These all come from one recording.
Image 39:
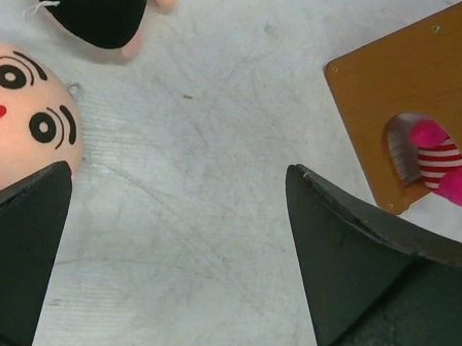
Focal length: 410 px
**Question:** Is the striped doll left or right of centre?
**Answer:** right

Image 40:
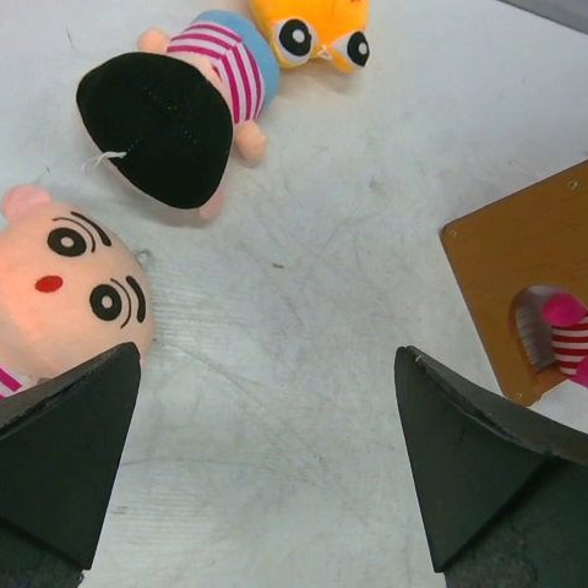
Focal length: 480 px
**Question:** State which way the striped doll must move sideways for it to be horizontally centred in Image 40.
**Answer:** left

